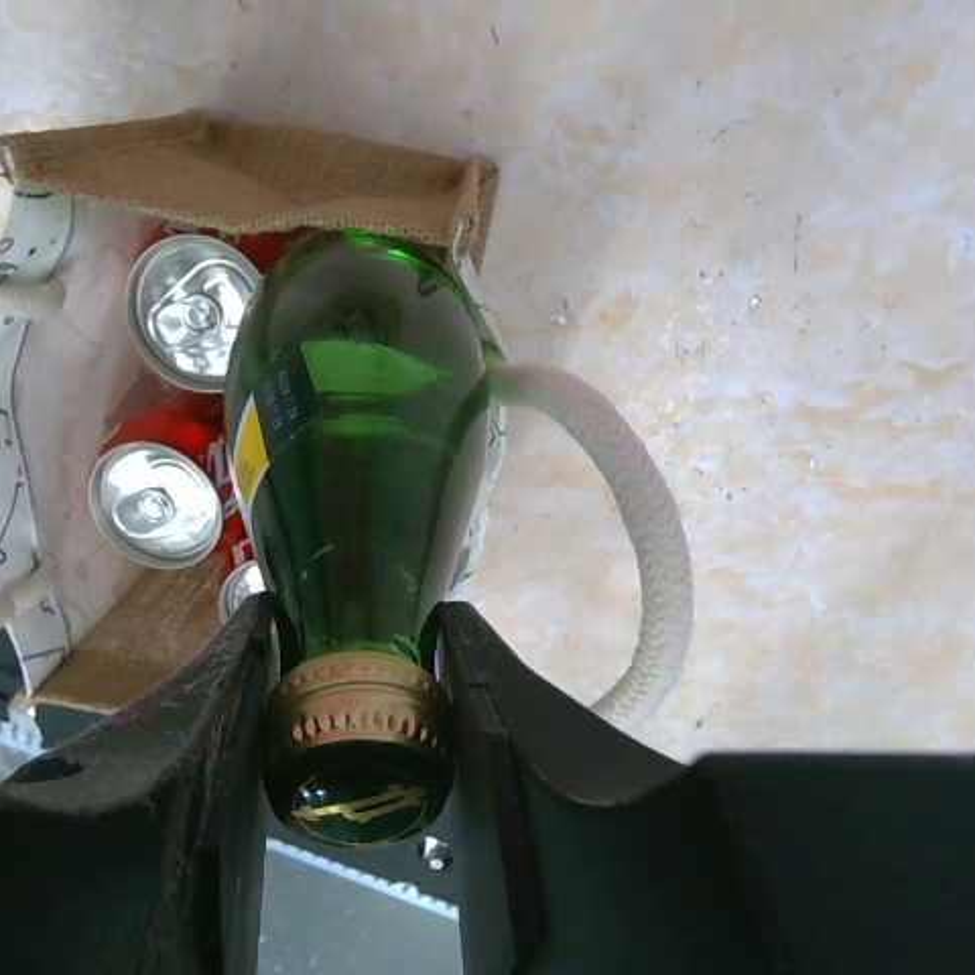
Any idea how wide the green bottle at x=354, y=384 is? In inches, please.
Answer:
Approximately 1.6 inches.
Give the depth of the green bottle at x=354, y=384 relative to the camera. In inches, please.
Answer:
6.2 inches from the camera.
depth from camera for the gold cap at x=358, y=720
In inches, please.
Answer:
Roughly 4.2 inches.
